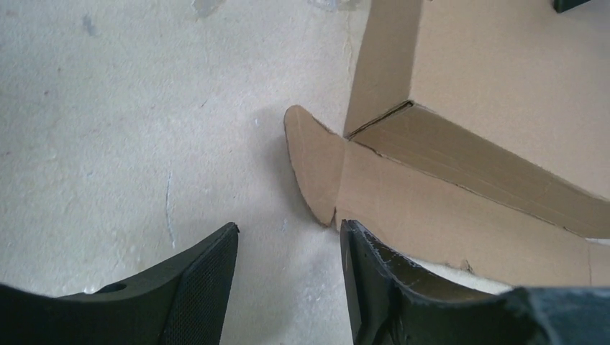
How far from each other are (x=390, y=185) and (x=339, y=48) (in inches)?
3.85

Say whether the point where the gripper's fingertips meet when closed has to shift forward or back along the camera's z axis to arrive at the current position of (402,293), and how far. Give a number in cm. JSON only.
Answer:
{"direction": "back", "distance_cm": 8.1}

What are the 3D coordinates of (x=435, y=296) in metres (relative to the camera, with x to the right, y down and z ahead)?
(0.026, 0.025, 0.064)

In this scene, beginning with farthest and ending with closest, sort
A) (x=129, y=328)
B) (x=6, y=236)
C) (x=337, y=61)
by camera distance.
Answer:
(x=337, y=61)
(x=6, y=236)
(x=129, y=328)

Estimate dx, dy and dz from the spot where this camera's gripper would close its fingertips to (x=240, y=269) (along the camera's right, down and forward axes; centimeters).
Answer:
(-2.7, 2.4, 0.9)

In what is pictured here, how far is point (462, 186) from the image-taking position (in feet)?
0.728

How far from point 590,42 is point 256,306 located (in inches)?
11.28

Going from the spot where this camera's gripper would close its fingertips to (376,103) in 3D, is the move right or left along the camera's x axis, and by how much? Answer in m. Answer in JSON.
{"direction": "right", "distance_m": 0.044}

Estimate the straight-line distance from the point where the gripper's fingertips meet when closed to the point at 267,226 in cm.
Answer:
2.4

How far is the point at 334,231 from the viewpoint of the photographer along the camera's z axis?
0.596ft

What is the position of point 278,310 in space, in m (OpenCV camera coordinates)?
(-0.016, 0.071, 0.161)

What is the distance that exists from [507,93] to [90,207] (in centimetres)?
21.9

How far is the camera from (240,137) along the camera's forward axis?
17.0 cm

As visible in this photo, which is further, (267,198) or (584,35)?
(584,35)

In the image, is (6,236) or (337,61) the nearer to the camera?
(6,236)

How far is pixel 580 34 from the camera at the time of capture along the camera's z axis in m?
0.217

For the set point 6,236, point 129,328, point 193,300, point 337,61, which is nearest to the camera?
point 129,328

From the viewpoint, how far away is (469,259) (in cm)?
21.6

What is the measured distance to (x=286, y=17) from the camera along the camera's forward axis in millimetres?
197

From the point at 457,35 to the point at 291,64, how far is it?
0.307ft

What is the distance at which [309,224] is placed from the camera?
17.6 centimetres

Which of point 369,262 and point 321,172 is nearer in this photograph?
point 369,262

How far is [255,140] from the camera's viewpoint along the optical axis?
173 mm

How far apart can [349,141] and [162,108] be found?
10.6 centimetres

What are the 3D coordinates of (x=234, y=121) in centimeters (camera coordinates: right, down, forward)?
(-4.1, -2.9, 17.0)

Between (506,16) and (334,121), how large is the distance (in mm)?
121

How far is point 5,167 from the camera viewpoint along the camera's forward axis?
12.7 centimetres
